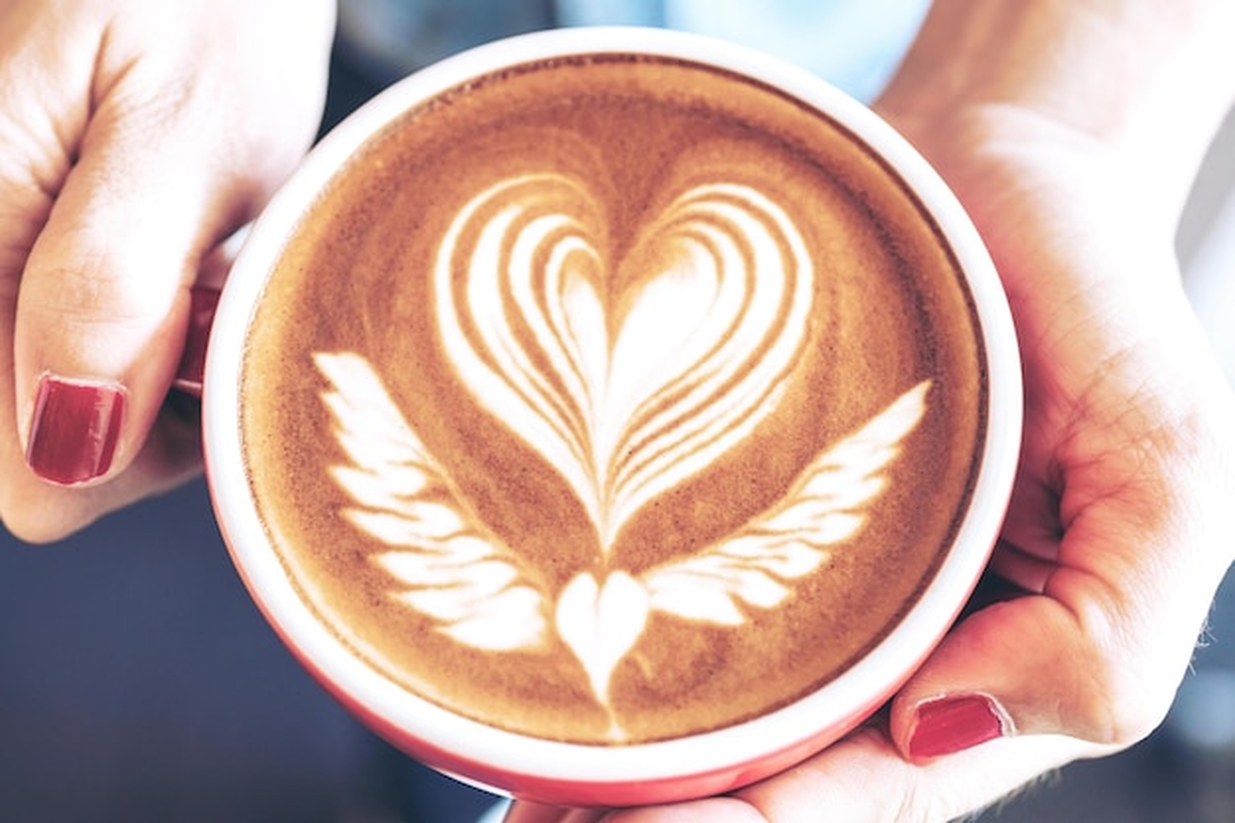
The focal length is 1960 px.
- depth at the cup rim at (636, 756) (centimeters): 23.7
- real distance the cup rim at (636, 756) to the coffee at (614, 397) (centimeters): 5.2
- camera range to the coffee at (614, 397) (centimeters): 26.5
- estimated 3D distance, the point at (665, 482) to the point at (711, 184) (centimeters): 4.6
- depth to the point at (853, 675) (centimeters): 24.2
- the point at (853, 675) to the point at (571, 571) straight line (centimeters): 3.8
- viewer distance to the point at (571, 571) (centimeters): 25.1
